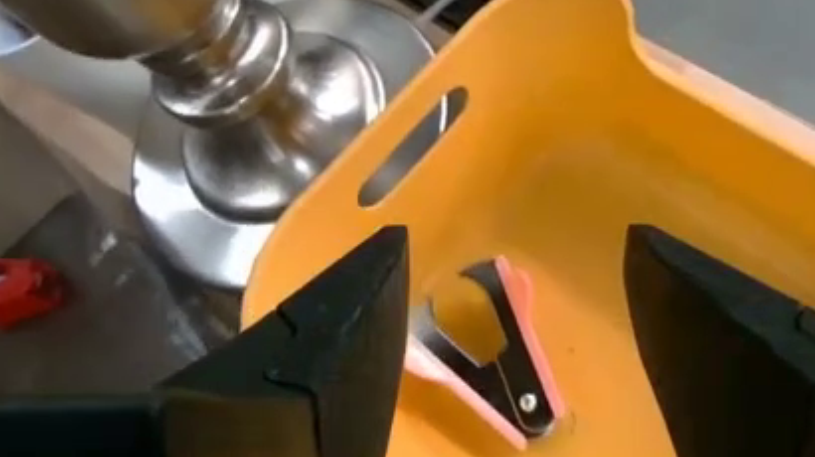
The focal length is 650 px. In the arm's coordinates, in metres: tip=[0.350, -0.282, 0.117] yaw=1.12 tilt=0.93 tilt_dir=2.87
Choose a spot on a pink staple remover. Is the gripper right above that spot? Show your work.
Pink staple remover: at (507, 388)
Spot straight below the gripper: (582, 383)
Gap right in the picture ≈ -0.022 m
Gap up in the picture ≈ -0.003 m
Picture right, in the arm's axes = (cos(yaw), sin(yaw)) = (cos(1.12), sin(1.12)) = (0.436, 0.900)
Picture up, in the arm's axes = (-sin(yaw), cos(yaw)) = (-0.900, 0.436)
Move = gap right · picture right + gap up · picture up = -0.022 · (0.436, 0.900) + (-0.003) · (-0.900, 0.436) = (-0.007, -0.021) m
Goal = tip + move = (0.350, -0.282) + (-0.007, -0.021) = (0.343, -0.303) m
Length of the move = √((-0.007)² + (-0.021)²) = 0.022 m
Lined up (within 0.02 m)? 0.022 ≥ 0.02, so no
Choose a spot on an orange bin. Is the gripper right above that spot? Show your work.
Orange bin: at (605, 140)
Spot straight below the gripper: (582, 383)
Gap right in the picture ≈ 0.017 m
Gap up in the picture ≈ 0.080 m
Picture right, in the arm's axes = (cos(yaw), sin(yaw)) = (cos(1.12), sin(1.12)) = (0.436, 0.900)
Picture up, in the arm's axes = (-sin(yaw), cos(yaw)) = (-0.900, 0.436)
Move = gap right · picture right + gap up · picture up = 0.017 · (0.436, 0.900) + 0.080 · (-0.900, 0.436) = (-0.065, 0.050) m
Goal = tip + move = (0.350, -0.282) + (-0.065, 0.050) = (0.285, -0.232) m
Length of the move = √((-0.065)² + 0.050²) = 0.082 m
Lined up (within 0.02 m)? 0.082 ≥ 0.02, so no
